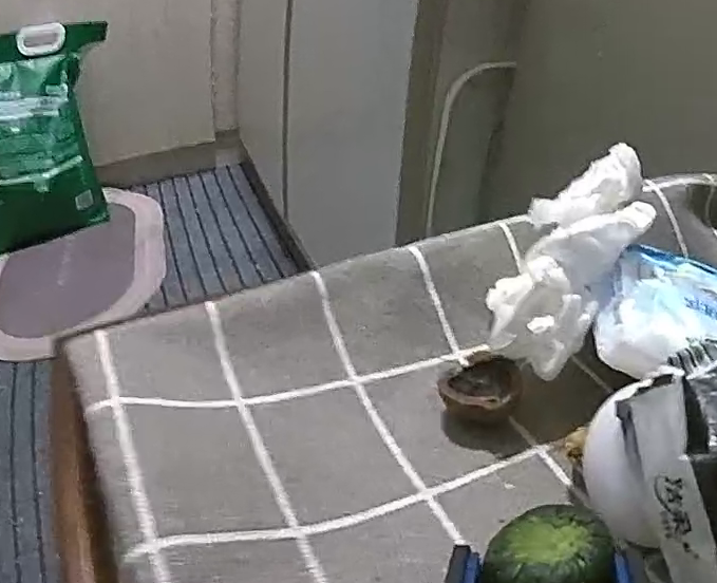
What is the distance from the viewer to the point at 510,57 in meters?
0.51

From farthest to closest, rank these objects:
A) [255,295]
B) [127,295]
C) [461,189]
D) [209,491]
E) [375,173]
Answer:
1. [127,295]
2. [375,173]
3. [461,189]
4. [255,295]
5. [209,491]

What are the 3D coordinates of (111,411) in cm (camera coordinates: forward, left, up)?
(14.3, 5.9, -2.5)

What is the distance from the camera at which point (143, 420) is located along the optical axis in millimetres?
143

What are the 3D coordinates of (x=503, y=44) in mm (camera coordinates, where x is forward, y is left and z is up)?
(512, -109, 210)

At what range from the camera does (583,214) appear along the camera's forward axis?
0.18m

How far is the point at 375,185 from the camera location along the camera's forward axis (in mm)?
652

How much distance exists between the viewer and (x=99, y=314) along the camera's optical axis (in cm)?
98.0

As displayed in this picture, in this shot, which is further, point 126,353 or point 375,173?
point 375,173

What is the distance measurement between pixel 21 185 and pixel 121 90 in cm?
28.1

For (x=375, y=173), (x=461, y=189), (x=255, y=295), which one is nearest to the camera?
(x=255, y=295)

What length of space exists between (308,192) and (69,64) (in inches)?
25.56

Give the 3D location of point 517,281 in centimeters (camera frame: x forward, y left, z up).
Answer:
(15.6, -3.9, 0.3)

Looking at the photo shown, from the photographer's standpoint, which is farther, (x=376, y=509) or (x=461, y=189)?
(x=461, y=189)

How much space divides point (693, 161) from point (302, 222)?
691mm

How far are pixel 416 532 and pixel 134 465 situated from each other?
0.210 ft

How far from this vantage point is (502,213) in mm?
560

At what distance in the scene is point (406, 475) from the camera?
150 mm

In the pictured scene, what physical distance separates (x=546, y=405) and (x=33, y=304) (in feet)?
3.40

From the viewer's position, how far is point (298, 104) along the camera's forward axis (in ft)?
2.93

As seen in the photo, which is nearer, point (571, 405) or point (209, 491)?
point (209, 491)

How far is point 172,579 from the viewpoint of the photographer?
0.11 metres

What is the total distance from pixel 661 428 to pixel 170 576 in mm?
97
